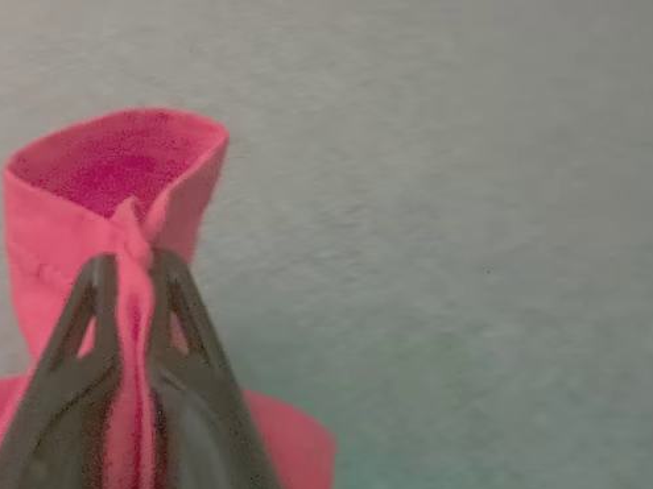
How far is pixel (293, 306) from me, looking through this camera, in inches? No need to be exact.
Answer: 7in
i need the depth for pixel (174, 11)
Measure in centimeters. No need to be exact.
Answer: 29cm
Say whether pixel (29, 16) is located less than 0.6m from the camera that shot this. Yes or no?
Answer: yes
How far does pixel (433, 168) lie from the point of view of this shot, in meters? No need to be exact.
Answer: 0.23m
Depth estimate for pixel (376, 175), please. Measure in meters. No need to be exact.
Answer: 0.22m
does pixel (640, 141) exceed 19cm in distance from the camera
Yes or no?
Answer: yes
